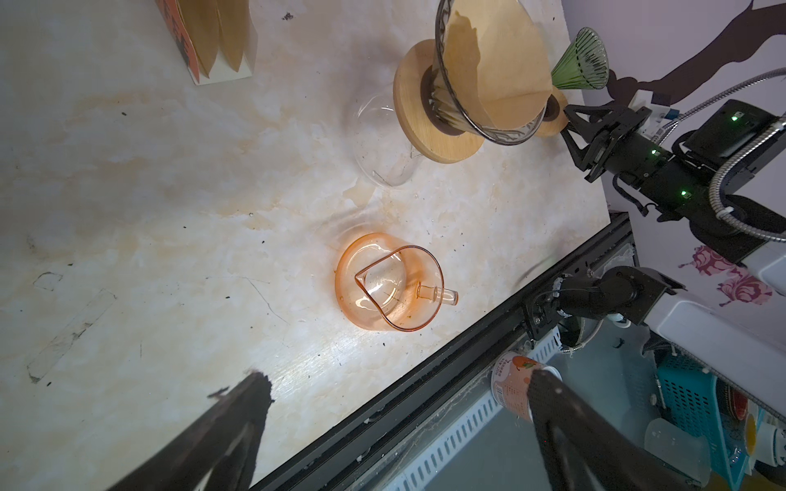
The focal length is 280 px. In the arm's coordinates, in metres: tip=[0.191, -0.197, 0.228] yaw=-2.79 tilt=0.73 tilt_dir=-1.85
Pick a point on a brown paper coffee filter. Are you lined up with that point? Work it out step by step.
Brown paper coffee filter: pixel (495, 57)
Spot straight below the gripper: (297, 307)
Error right in the image ≈ 0.122 m
Error up in the image ≈ 0.195 m
Image right, in the arm's axes = (cos(yaw), sin(yaw)) = (cos(-2.79), sin(-2.79)) = (-0.939, -0.344)
Image up, in the arm's axes = (-sin(yaw), cos(yaw)) = (0.344, -0.939)
Move = error right × image right + error up × image up = 0.122 × (-0.939, -0.344) + 0.195 × (0.344, -0.939) = (-0.047, -0.225) m
New position = tip + move = (0.191, -0.197) + (-0.047, -0.225) = (0.144, -0.422) m
Distance to move = √((-0.047)² + (-0.225)²) = 0.230 m
Lined up (within 0.02 m)? 0.230 ≥ 0.02, so no
